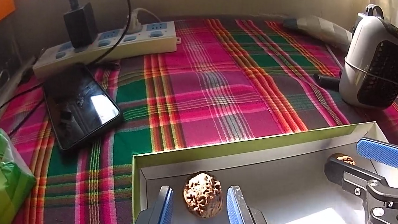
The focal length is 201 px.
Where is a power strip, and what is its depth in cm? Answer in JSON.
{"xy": [107, 44], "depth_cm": 25.8}
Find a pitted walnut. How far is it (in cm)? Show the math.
Pixel: (204, 195)
Endpoints: (197, 172), (207, 217)
Size in the image = √((207 - 197)² + (217 - 172)²) = 46 px
Actual size ≈ 3.0 cm
Depth = focal length · actual size / size in the image = 201 · 3.0 / 46 = 13.1 cm
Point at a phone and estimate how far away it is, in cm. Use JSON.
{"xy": [79, 105], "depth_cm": 19.8}
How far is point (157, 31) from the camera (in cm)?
27.0
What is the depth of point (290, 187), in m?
0.15
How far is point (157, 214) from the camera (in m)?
0.09
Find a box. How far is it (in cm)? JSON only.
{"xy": [233, 148], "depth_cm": 14.4}
